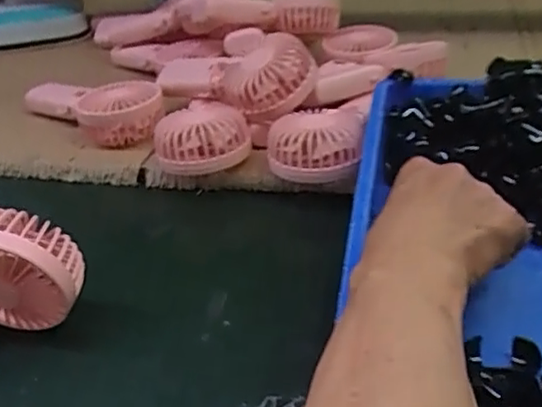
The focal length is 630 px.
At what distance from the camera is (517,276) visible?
43.3 centimetres

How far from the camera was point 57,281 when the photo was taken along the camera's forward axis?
16.56 inches

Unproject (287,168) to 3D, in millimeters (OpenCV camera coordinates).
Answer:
(14, -31, 554)

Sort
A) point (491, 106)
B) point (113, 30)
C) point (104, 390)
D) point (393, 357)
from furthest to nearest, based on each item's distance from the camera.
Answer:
point (113, 30) → point (491, 106) → point (104, 390) → point (393, 357)

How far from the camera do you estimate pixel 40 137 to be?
2.266 ft

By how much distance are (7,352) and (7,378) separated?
0.027 metres

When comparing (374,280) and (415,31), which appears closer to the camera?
(374,280)

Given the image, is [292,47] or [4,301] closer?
[4,301]

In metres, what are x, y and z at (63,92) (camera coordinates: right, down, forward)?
(-0.227, -0.122, 0.695)

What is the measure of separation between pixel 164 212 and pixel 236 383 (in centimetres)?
23.5

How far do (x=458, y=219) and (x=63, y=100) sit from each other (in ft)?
1.590

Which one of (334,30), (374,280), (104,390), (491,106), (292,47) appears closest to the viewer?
(374,280)

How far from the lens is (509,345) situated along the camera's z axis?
0.386 meters

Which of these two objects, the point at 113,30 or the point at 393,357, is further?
the point at 113,30

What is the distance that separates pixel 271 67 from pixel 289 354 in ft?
0.909

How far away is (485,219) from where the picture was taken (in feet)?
1.185

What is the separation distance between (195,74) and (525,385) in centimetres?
48.7

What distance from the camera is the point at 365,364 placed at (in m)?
0.267

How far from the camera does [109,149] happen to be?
0.646 metres

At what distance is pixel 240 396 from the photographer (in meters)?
0.393

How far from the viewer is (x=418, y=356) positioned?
273 millimetres

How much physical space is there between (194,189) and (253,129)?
0.272 feet

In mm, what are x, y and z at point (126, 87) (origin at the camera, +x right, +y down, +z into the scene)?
(-147, -117, 646)
